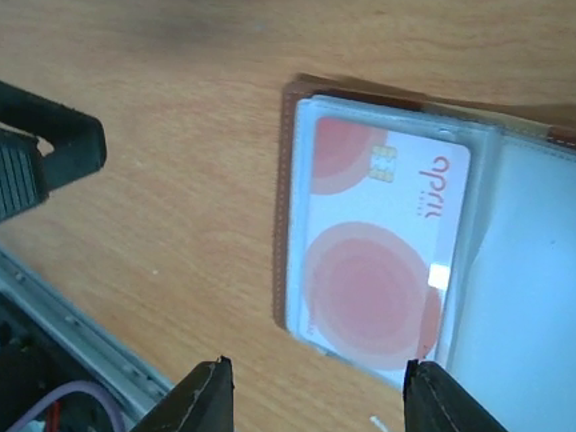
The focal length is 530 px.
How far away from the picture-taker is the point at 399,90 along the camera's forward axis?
0.167 metres

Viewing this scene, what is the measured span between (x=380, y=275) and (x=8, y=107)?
12.5 cm

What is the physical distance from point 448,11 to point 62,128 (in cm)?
11.9

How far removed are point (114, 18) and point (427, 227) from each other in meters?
0.204

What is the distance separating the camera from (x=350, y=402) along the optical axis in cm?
21.4

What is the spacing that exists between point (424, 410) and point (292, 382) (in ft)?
0.544

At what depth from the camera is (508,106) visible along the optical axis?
0.144 m

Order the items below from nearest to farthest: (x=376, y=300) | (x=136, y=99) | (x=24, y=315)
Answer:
(x=376, y=300) → (x=136, y=99) → (x=24, y=315)

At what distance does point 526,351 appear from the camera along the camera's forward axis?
0.436 ft

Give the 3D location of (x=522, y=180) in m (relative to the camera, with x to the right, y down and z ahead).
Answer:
(0.060, -0.009, 0.131)

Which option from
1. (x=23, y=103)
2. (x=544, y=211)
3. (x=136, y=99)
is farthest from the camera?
(x=136, y=99)

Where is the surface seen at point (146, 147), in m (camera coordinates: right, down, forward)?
(-0.074, -0.036, 0.276)

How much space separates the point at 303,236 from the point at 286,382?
3.22 inches

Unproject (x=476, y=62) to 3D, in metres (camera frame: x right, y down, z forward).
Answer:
(0.055, -0.045, 0.148)

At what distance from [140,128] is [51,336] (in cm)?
23.0

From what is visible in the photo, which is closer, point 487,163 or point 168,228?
point 487,163

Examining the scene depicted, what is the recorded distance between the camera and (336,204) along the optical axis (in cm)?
17.9

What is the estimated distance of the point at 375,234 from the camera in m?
0.171

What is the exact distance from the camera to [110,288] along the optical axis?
1.116 ft

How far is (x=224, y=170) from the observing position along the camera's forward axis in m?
0.236

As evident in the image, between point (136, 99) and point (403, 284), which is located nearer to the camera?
point (403, 284)

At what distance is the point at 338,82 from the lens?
7.22 inches

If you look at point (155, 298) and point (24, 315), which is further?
point (24, 315)
